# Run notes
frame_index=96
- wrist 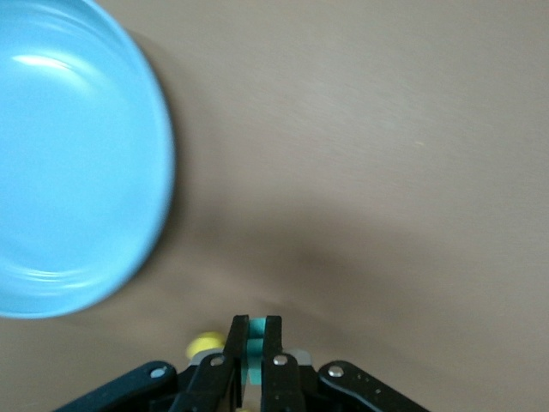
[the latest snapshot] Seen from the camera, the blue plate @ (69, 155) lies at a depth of 211 millimetres.
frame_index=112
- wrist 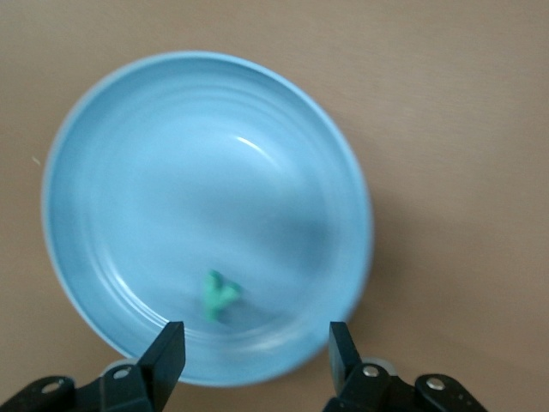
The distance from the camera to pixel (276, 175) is 199 millimetres.
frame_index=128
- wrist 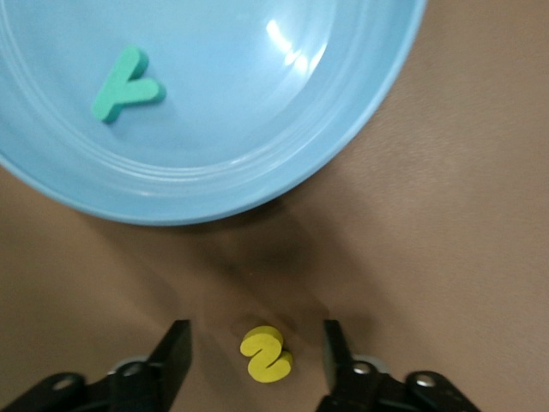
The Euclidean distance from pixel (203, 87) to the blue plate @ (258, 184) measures 50 millimetres.
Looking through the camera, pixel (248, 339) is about 155 millimetres away.
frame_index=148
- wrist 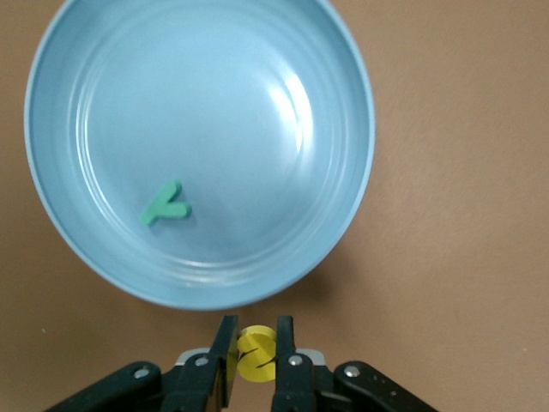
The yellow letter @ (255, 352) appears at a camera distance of 151 millimetres.
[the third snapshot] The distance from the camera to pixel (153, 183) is 142 millimetres.
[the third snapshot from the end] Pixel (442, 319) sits 206 millimetres from the camera.
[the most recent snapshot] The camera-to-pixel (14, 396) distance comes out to 247 millimetres.
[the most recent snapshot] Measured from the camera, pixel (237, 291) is 195 millimetres away.
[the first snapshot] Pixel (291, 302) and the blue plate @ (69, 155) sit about 170 millimetres from each other.
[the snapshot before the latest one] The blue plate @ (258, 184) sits 128 millimetres from the camera.
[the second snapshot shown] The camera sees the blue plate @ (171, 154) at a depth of 207 millimetres.
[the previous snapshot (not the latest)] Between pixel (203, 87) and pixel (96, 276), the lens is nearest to pixel (203, 87).
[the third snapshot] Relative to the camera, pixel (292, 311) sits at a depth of 157 millimetres.
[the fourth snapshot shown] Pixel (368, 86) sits 169 millimetres from the camera.
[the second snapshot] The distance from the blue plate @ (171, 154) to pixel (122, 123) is 35 millimetres.
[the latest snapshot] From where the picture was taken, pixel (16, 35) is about 213 millimetres away.
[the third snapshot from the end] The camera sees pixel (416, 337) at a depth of 210 millimetres.
